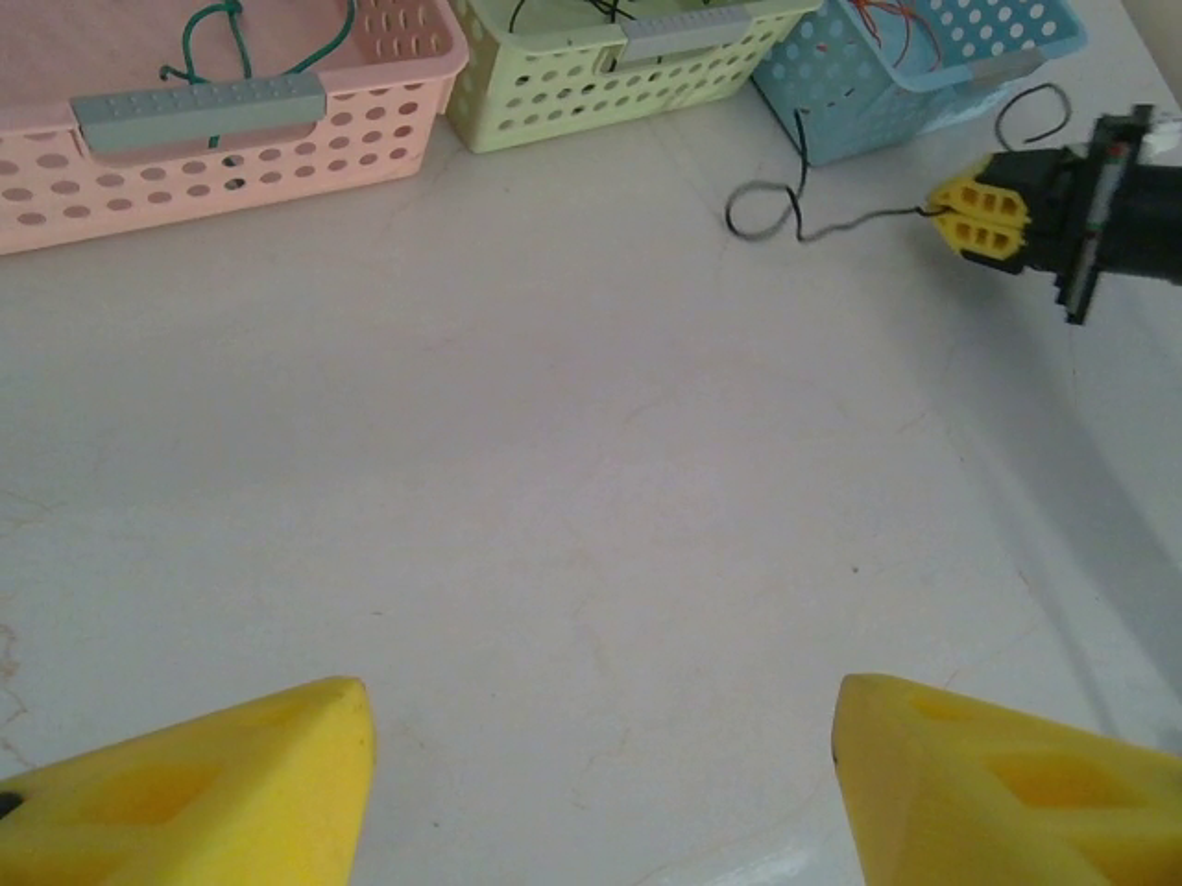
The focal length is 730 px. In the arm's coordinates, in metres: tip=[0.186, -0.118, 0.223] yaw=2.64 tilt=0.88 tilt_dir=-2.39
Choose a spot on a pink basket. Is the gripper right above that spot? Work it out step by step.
Pink basket: pixel (67, 189)
Spot straight below the gripper: (410, 724)
Gap right in the picture: about -0.142 m
Gap up in the picture: about 0.180 m
Picture right, in the arm's axes = (cos(yaw), sin(yaw)) = (cos(2.64), sin(2.64)) = (-0.877, 0.481)
Picture up, in the arm's axes = (-sin(yaw), cos(yaw)) = (-0.481, -0.877)
Move = gap right * picture right + gap up * picture up = -0.142 * (-0.877, 0.481) + 0.180 * (-0.481, -0.877) = (0.038, -0.226) m
Target = tip + move = (0.186, -0.118) + (0.038, -0.226) = (0.224, -0.344) m
Distance to move = sqrt(0.038^2 + (-0.226)^2) = 0.229 m
Lined up (within 0.02 m)? 0.229 >= 0.02, so no
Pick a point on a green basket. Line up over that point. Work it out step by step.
Green basket: pixel (573, 72)
Spot straight below the gripper: (410, 724)
Gap right in the picture: about 0.045 m
Gap up in the picture: about 0.287 m
Picture right, in the arm's axes = (cos(yaw), sin(yaw)) = (cos(2.64), sin(2.64)) = (-0.877, 0.481)
Picture up, in the arm's axes = (-sin(yaw), cos(yaw)) = (-0.481, -0.877)
Move = gap right * picture right + gap up * picture up = 0.045 * (-0.877, 0.481) + 0.287 * (-0.481, -0.877) = (-0.178, -0.230) m
Target = tip + move = (0.186, -0.118) + (-0.178, -0.230) = (0.008, -0.348) m
Distance to move = sqrt((-0.178)^2 + (-0.230)^2) = 0.291 m
Lined up before moving (within 0.02 m)? 0.291 >= 0.02, so no
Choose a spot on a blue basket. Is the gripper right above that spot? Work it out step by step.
Blue basket: pixel (859, 102)
Spot straight below the gripper: (410, 724)
Gap right in the picture: about 0.210 m
Gap up in the picture: about 0.318 m
Picture right, in the arm's axes = (cos(yaw), sin(yaw)) = (cos(2.64), sin(2.64)) = (-0.877, 0.481)
Picture up, in the arm's axes = (-sin(yaw), cos(yaw)) = (-0.481, -0.877)
Move = gap right * picture right + gap up * picture up = 0.210 * (-0.877, 0.481) + 0.318 * (-0.481, -0.877) = (-0.337, -0.178) m
Target = tip + move = (0.186, -0.118) + (-0.337, -0.178) = (-0.151, -0.296) m
Distance to move = sqrt((-0.337)^2 + (-0.178)^2) = 0.381 m
Lined up (within 0.02 m)? 0.381 >= 0.02, so no
